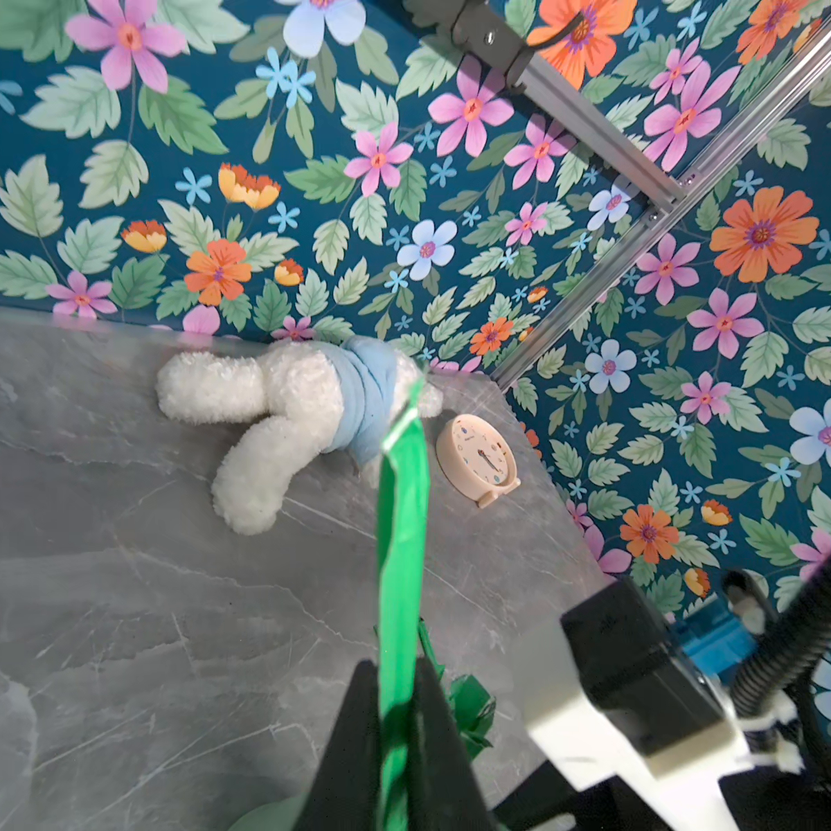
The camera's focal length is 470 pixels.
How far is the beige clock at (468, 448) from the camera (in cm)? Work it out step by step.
Physical size ≈ 12.3 cm
Opposite edges: (450, 421), (500, 495)
Size in the image = √((500 − 450)² + (495 − 421)²) = 89 px
Distance from the camera = focal length × physical size / size in the image = 470 × 12.3 / 89 = 65.0 cm
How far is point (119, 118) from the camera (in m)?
0.374
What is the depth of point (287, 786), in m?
0.347
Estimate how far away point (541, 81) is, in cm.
46.8
